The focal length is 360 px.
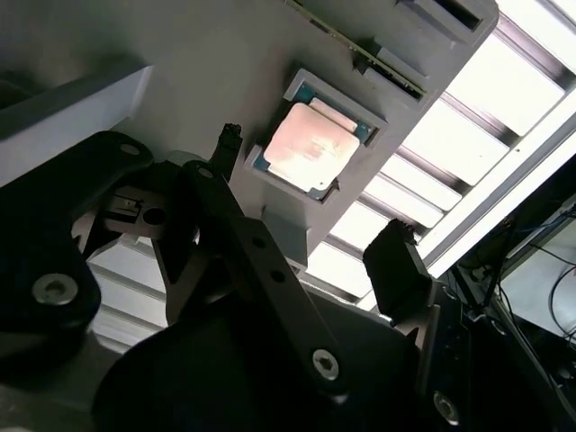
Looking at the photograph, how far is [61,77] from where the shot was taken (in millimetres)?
195

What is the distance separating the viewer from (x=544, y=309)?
1281 mm

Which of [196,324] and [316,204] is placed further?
[316,204]

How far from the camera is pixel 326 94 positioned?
184mm

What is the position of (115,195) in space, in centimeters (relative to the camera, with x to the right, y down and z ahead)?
(-4.4, -0.5, 9.2)

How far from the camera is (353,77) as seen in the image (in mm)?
191

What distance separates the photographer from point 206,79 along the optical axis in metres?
0.193

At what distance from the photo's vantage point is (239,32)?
0.593ft

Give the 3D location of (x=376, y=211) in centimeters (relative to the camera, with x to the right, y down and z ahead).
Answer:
(6.2, -0.2, 24.5)

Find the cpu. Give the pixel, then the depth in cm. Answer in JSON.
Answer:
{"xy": [310, 149], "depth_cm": 19.8}

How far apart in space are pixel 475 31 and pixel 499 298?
4.265 ft

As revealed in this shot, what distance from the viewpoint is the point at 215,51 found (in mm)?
186

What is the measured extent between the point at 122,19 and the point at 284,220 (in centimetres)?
14.4

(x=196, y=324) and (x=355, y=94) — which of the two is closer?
(x=196, y=324)

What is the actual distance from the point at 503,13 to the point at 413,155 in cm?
8.4

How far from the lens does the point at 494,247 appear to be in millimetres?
1184

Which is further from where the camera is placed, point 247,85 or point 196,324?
point 247,85
